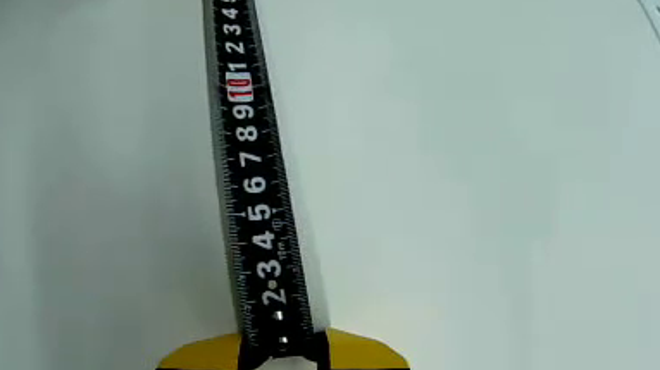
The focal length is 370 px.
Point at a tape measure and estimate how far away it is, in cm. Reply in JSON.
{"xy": [262, 234], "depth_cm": 11.4}
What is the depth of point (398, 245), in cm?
13.6
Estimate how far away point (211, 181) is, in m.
0.14
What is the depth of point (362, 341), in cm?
9.4
